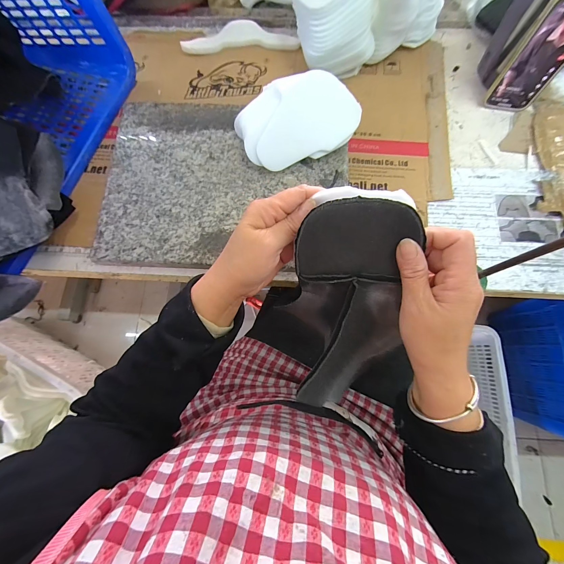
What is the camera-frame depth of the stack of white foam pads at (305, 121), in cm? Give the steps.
Opposite edges: (243, 147), (353, 95)
True span parallel to the image plane ~ 19.1 cm
Span in pixels = sqrt((353 - 243)**2 + (147 - 95)**2) = 122 px
Focal length ~ 270 px
Distance = focal length * true span / span in pixels = 270 * 19.1 / 122 = 42.3 cm
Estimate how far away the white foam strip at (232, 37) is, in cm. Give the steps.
Opposite edges: (180, 43), (297, 37)
True span parallel to the image plane ~ 23.6 cm
Span in pixels = sqrt((297 - 180)**2 + (43 - 37)**2) = 117 px
Distance = focal length * true span / span in pixels = 270 * 23.6 / 117 = 54.5 cm
